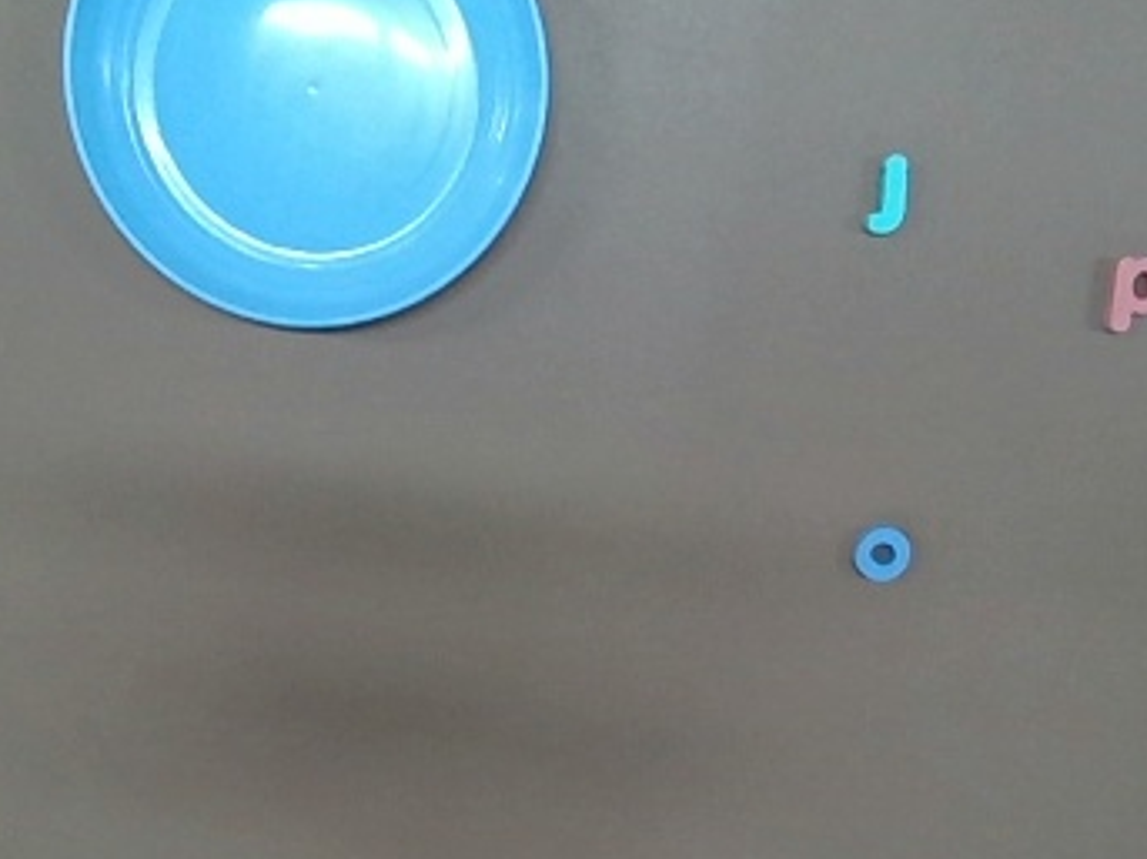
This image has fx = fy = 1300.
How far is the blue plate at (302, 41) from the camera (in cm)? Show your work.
Actual span ≈ 19.8 cm
Opposite edges: (65, 73), (546, 73)
Span in the image = 546 − 65 = 481 px
Depth = focal length × actual span ÷ span in the image = 1300 × 19.8 ÷ 481 = 53.5 cm
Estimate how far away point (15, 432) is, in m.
0.59
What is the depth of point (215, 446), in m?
0.59
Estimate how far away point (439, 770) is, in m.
0.62
